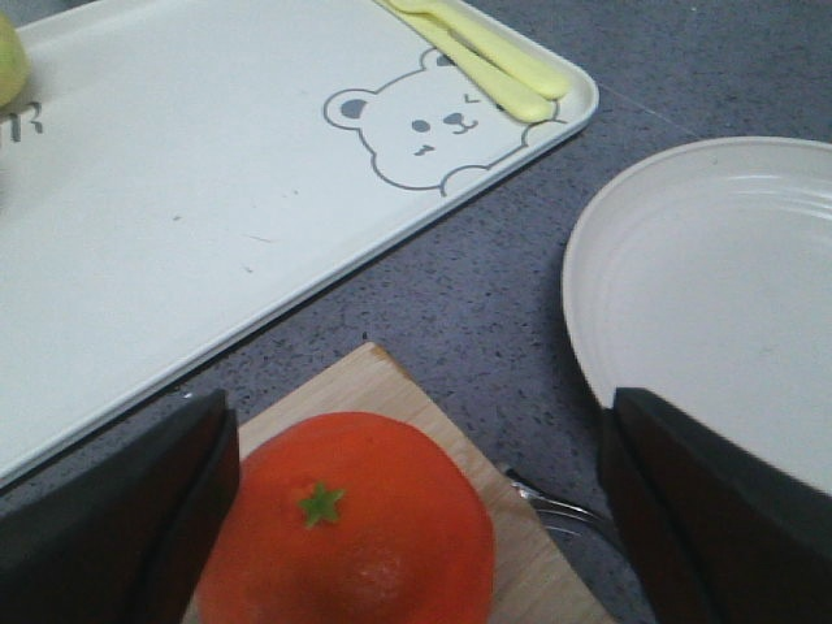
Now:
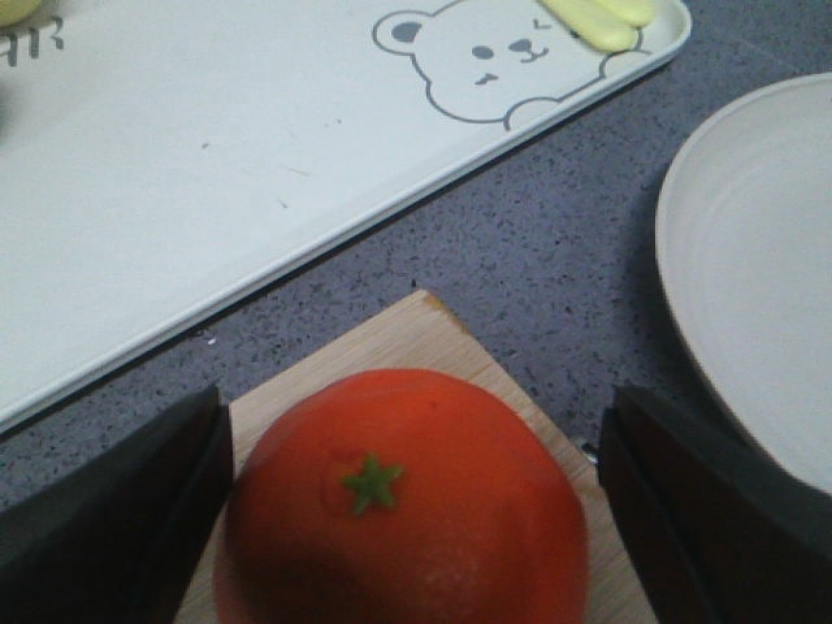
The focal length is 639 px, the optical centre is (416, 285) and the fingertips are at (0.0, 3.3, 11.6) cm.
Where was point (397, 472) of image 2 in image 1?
[340, 494]
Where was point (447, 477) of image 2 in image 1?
[379, 496]
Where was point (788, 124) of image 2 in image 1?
[678, 183]
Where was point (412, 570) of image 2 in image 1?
[351, 566]
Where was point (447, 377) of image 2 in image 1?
[383, 418]
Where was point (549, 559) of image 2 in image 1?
[458, 557]
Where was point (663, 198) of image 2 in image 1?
[568, 254]
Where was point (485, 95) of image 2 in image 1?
[423, 165]
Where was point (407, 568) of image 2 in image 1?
[347, 565]
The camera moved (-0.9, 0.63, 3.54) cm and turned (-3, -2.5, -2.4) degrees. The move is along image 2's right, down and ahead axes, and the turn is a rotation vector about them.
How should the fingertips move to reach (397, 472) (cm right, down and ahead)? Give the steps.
Same point in image 1: (340, 494)
Lens distortion: small
With the camera's turn undone = (340, 494) rotated by (3, 2.5, 2.4) degrees = (361, 454)
Shift in x = 361 − 397 = -36 px
Pixels from centre = 361 − 416 = -55 px
Depth = (focal length × move right − pixels from centre × move ahead) / shift = (639 × (-0.9) − (-55) × 3.54) / (-36) = (-575.1 − (-194.7)) / (-36) = -380.4 / (-36) = 10.6 cm
Right of the camera = (x − centre x) × depth / focal length = (397 − 416) × 10.6 / 639 = -0.3 cm
Down from the camera = (y − centre y) × depth / focal length = (472 − 285) × 10.6 / 639 = 3.1 cm
Offset = (right, down, depth) − fingertips = (-0.3, 3.1, 10.6) − (0.0, 3.3, 11.6) = (-0.3, -0.2, -1.0) cm
Between the fingers? yes
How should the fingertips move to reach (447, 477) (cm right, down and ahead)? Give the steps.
Same point in image 1: (379, 496)
Lens distortion: small
With the camera's turn undone = (379, 496) rotated by (3, 2.5, 2.4) degrees = (399, 458)
Shift in x = 399 − 447 = -48 px
Pixels from centre = 399 − 416 = -17 px
Depth = (focal length × move right − pixels from centre × move ahead) / shift = (639 × (-0.9) − (-17) × 3.54) / (-48) = (-575.1 − (-60.18)) / (-48) = -514.92 / (-48) = 10.7 cm
Right of the camera = (x − centre x) × depth / focal length = (447 − 416) × 10.7 / 639 = 0.5 cm
Down from the camera = (y − centre y) × depth / focal length = (477 − 285) × 10.7 / 639 = 3.2 cm
Offset = (right, down, depth) − fingertips = (0.5, 3.2, 10.7) − (0.0, 3.3, 11.6) = (0.5, -0.1, -0.9) cm
Between the fingers? yes
